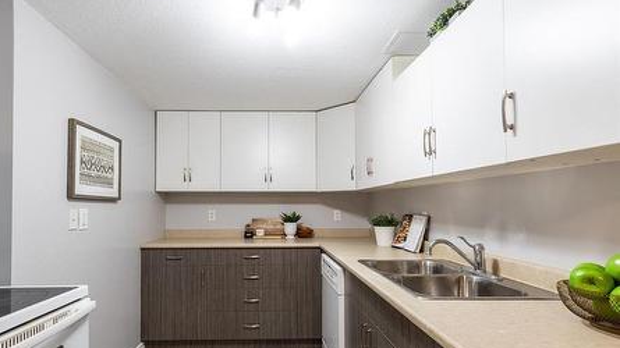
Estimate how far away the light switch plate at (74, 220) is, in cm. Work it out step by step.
Edge pixels: (73, 207), (73, 230)
Physical span ≈ 12.4 cm
Span in the image = 230 − 207 = 23 px
Focal length ≈ 360 px
Distance from the camera = focal length × physical span ÷ span in the image = 360 × 12.4 ÷ 23 = 194.1 cm
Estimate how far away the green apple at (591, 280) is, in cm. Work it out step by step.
Edge pixels: (567, 280), (614, 280)
Physical span ≈ 10.4 cm
Span in the image = 614 − 567 = 47 px
Distance from the camera = focal length × physical span ÷ span in the image = 360 × 10.4 ÷ 47 = 79.7 cm
